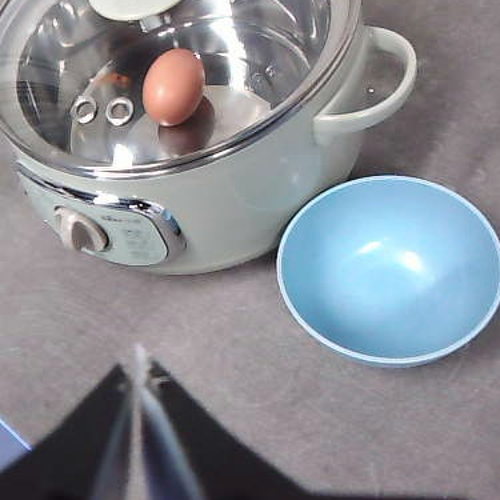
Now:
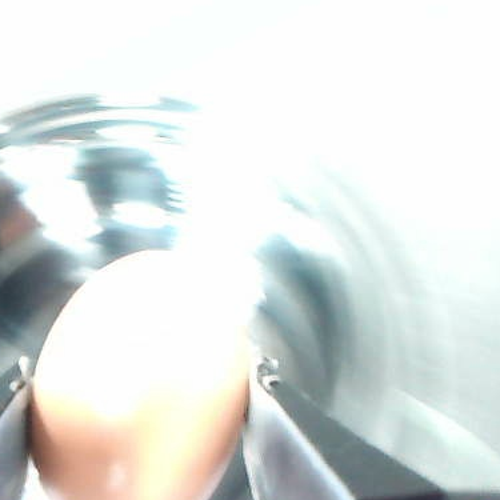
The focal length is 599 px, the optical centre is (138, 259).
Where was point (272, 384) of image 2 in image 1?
on the gripper
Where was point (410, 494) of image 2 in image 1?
on the gripper
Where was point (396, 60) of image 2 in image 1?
out of view
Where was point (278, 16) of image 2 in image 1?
out of view
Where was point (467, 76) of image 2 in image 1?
out of view
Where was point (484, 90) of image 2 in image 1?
out of view
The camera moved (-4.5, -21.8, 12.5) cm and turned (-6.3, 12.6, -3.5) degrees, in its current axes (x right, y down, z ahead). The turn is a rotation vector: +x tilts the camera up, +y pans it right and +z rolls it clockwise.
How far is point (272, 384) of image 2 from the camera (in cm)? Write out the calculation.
Same point in image 1: it moves with the camera, so can't triangulate
Depth by eye ≈ 11.9 cm
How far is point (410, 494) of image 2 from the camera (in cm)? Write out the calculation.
Same point in image 1: it moves with the camera, so can't triangulate
Depth by eye ≈ 8.0 cm
